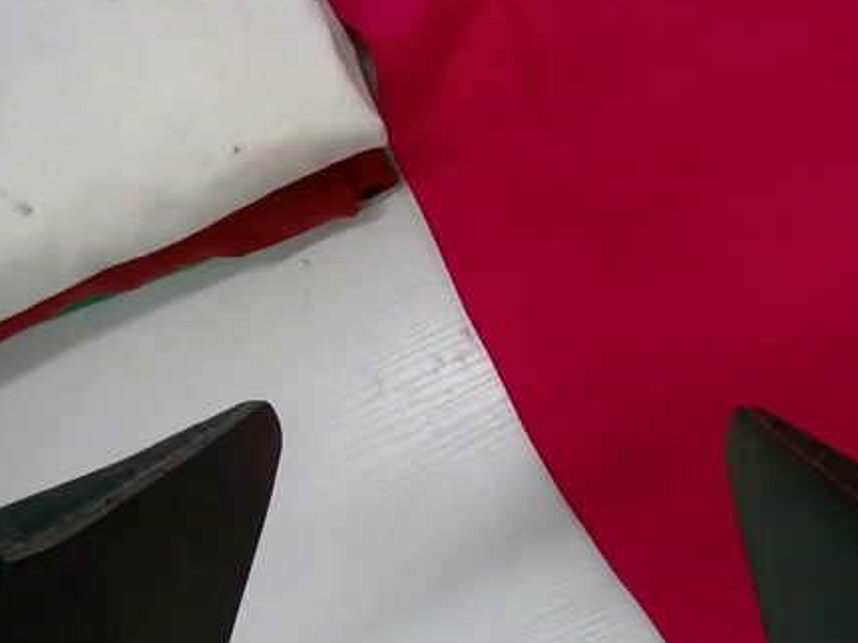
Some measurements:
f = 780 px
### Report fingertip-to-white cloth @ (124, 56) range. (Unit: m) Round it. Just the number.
0.22

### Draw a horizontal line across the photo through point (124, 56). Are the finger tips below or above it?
below

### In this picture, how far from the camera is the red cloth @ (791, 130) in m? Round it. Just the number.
0.33

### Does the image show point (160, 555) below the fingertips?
yes

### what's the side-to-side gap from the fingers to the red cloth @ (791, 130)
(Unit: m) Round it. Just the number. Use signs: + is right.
+0.12

